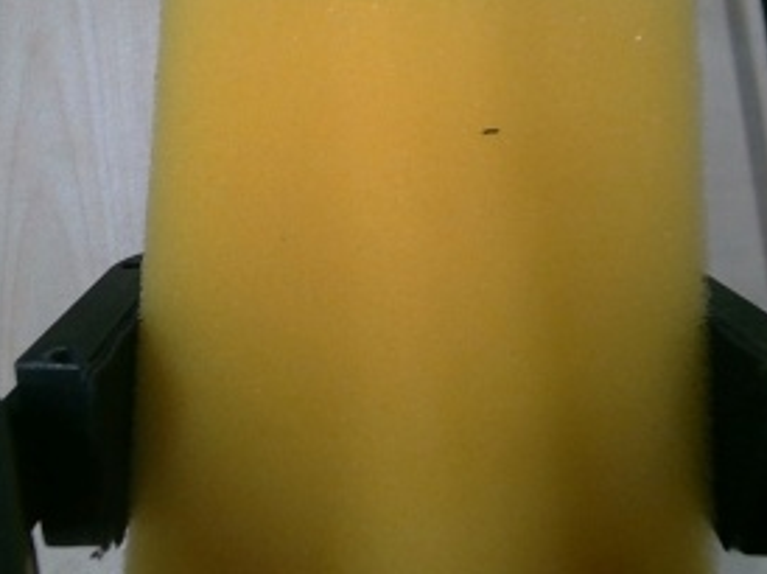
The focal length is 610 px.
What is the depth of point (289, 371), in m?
0.064
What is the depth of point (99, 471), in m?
0.061
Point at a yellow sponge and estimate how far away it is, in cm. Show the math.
Pixel: (424, 295)
Edges: (146, 252), (701, 252)
Size in the image = 701 − 146 = 555 px
Physical size ≈ 6.2 cm
Distance = focal length × physical size / size in the image = 610 × 6.2 / 555 = 6.8 cm
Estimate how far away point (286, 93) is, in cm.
6.7
